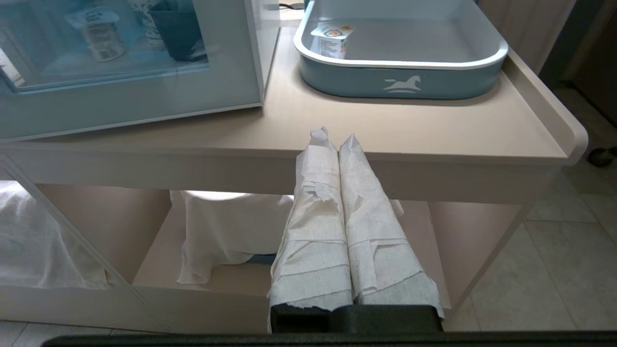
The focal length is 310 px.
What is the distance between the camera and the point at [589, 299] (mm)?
1155 millimeters.
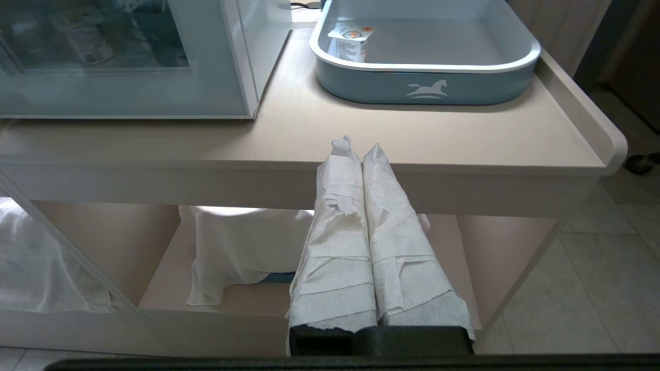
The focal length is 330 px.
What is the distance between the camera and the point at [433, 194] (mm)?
430 millimeters.
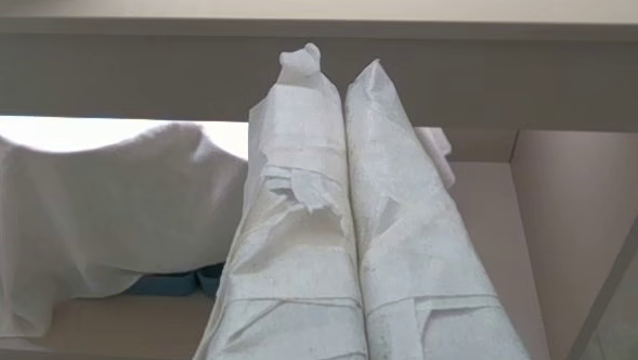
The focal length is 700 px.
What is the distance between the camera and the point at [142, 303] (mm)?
871 millimeters.
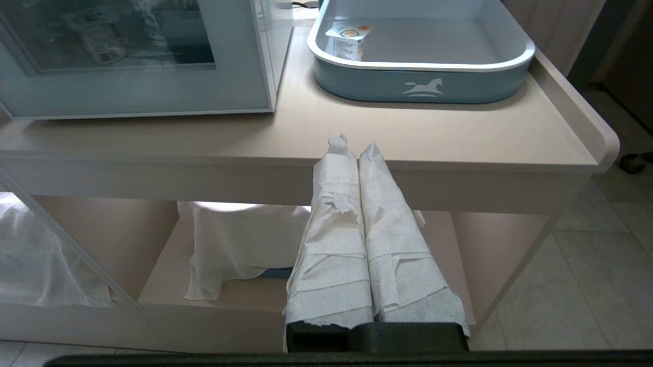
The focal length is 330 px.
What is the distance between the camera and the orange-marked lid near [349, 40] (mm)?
506 millimeters.
